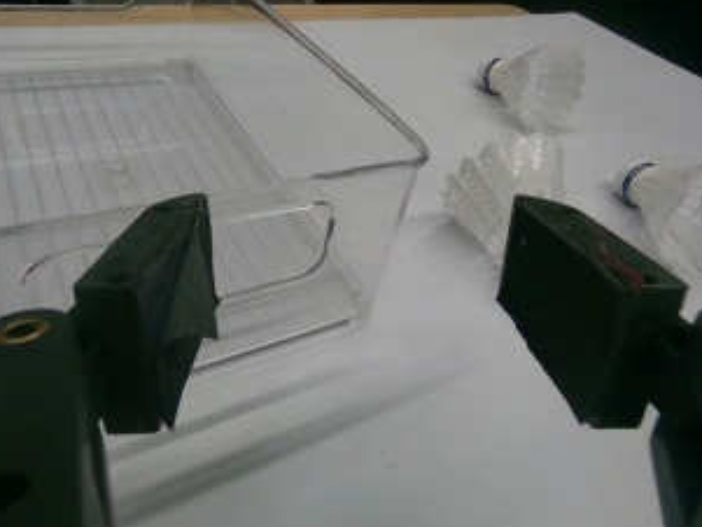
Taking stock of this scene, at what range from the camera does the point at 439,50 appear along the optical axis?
47.6 cm

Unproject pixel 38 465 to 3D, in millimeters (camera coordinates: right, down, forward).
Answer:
(-32, 21, 50)

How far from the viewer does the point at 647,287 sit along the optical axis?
0.247 ft

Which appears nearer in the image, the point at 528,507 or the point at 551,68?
the point at 528,507

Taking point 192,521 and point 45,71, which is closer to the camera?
point 192,521

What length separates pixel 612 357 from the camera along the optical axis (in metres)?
0.08

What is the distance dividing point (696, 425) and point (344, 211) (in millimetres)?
107

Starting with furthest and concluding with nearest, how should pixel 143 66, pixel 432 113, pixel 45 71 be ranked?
1. pixel 432 113
2. pixel 143 66
3. pixel 45 71

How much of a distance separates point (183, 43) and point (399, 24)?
0.24m

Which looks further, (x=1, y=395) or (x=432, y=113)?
(x=432, y=113)

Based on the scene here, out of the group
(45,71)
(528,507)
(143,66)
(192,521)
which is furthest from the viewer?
(143,66)

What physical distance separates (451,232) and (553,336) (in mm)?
177

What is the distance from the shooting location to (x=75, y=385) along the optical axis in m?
0.06

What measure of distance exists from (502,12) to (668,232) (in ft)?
1.65

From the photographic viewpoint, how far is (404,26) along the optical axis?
1.660 feet

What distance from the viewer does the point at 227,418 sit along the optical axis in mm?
165

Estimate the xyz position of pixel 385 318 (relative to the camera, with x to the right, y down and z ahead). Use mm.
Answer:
(14, 23, 214)

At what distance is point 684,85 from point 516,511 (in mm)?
548

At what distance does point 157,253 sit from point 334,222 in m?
0.08

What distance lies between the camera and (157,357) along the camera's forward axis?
0.259 ft

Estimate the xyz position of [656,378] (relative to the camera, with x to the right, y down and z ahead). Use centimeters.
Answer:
(4.7, 1.8, 8.0)

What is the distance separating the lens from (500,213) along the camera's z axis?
235 mm

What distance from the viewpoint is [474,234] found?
0.26 metres
